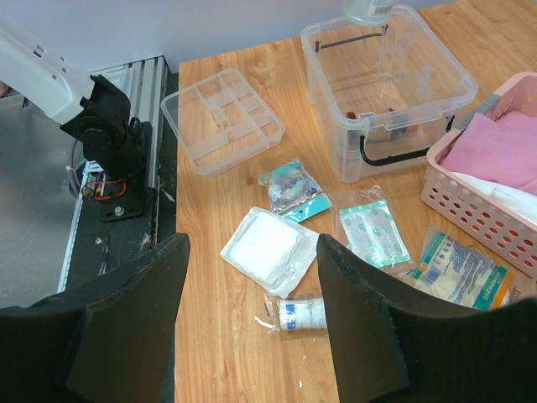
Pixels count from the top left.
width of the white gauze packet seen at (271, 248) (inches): 4
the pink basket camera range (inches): 14
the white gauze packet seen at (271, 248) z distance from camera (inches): 16
